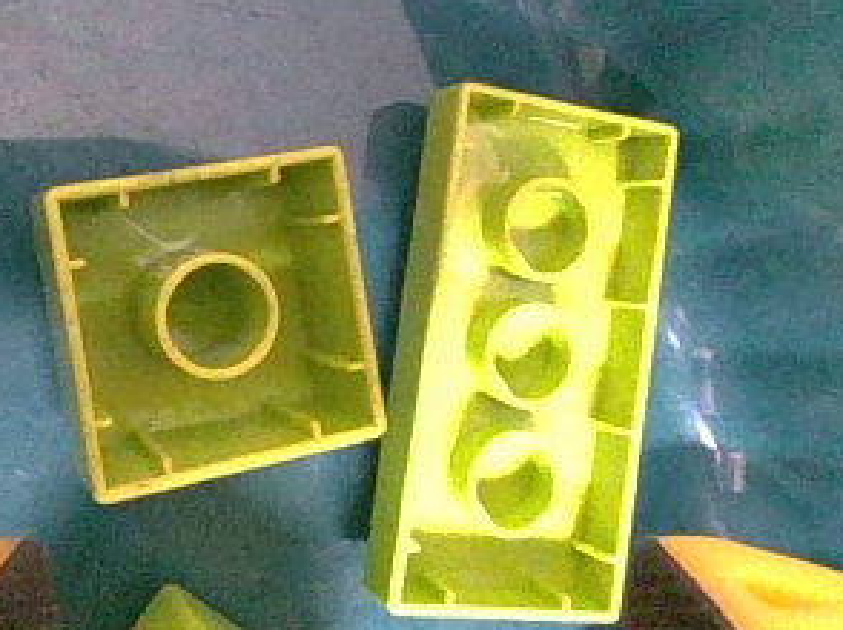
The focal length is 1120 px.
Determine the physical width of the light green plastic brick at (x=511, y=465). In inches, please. Somewhere near 1.3 in.
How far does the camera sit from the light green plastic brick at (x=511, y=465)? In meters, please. 0.141 m or so.
